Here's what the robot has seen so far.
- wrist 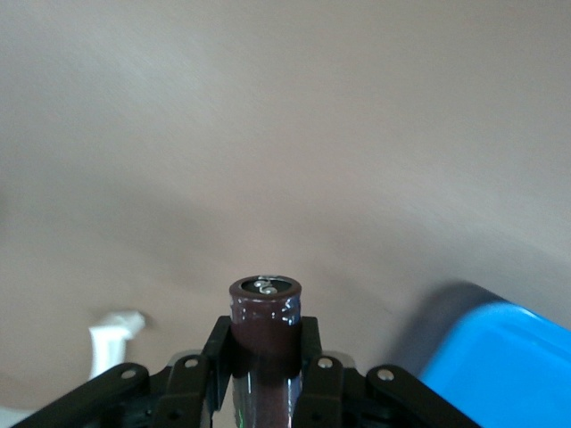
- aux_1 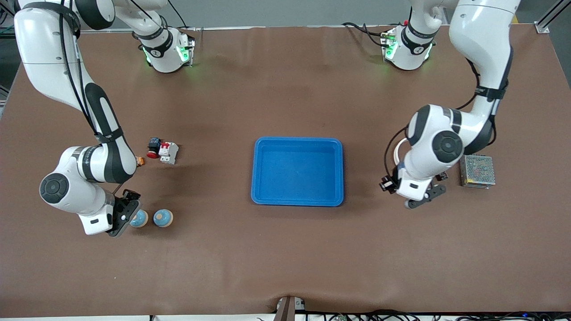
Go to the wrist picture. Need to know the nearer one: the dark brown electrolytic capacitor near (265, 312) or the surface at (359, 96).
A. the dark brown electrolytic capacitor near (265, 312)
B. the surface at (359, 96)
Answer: A
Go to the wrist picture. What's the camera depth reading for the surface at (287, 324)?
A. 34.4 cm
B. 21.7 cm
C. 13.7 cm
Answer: C
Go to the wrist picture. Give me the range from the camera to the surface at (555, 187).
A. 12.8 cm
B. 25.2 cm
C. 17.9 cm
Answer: B
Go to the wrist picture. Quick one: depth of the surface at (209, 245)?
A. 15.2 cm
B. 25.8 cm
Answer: B
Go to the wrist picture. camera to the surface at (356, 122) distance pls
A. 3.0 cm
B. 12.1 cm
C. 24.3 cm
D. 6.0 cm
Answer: C
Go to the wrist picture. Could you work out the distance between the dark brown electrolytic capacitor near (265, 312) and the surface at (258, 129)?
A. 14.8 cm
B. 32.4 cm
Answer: A
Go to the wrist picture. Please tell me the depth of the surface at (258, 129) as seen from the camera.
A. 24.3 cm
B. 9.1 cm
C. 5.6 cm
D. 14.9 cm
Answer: A
